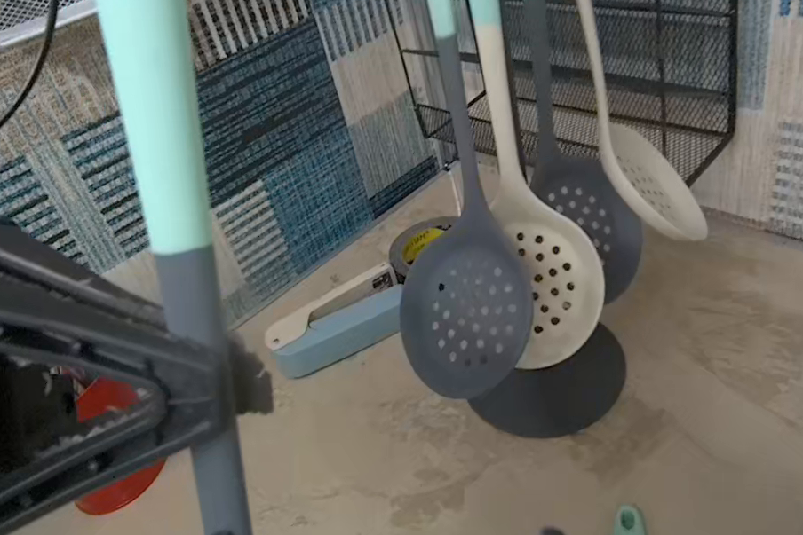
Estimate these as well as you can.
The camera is 16 inches above the tabletop.
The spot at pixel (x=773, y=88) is 5 inches above the tabletop.
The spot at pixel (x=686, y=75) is 5 inches above the tabletop.
